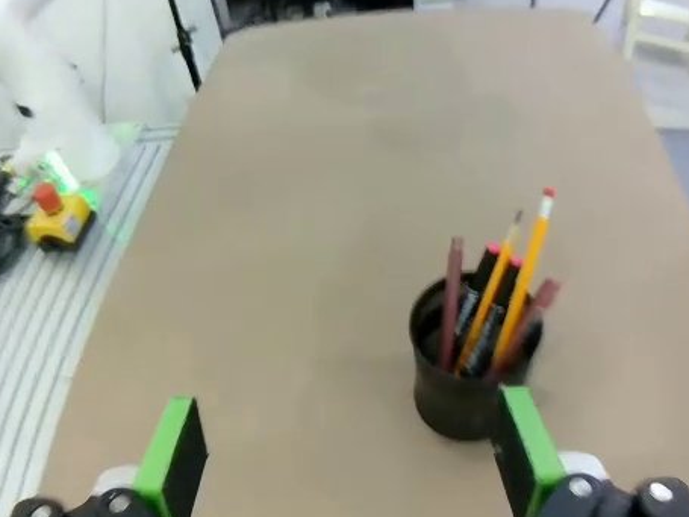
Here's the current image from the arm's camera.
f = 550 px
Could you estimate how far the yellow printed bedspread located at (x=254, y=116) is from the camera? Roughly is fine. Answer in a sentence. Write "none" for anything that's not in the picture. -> none
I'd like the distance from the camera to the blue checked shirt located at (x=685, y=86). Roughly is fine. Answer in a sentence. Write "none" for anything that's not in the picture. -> none
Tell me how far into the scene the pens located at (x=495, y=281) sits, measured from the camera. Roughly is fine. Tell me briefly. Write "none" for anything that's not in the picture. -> Maybe 334 mm.
